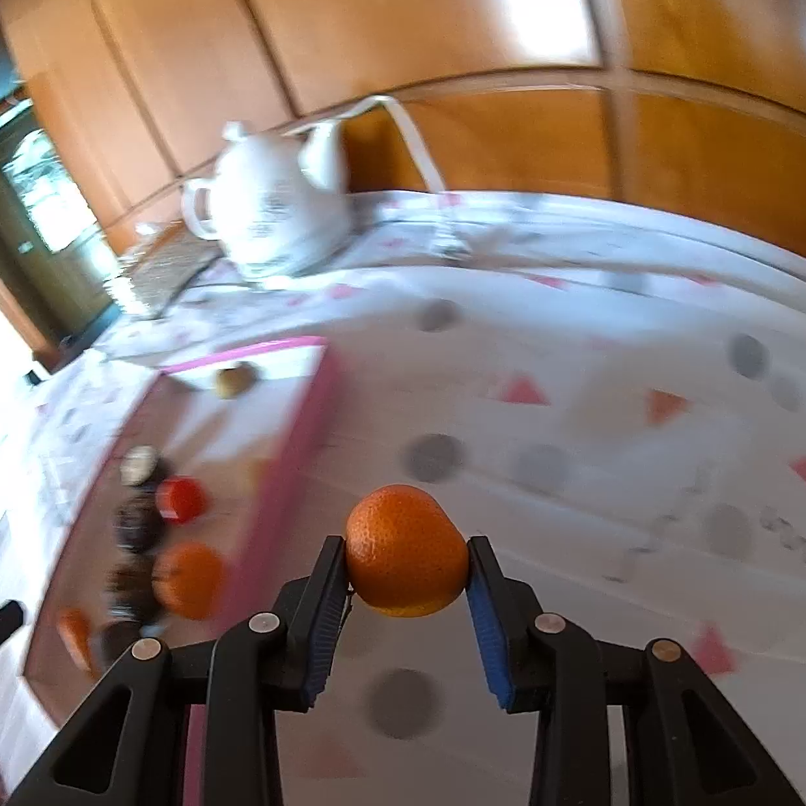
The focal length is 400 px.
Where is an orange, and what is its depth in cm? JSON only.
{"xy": [405, 551], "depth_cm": 10.1}
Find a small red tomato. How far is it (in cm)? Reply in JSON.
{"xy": [180, 495], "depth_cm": 20.8}
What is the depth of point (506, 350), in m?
0.237
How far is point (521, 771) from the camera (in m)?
0.107
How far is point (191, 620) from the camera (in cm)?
17.8
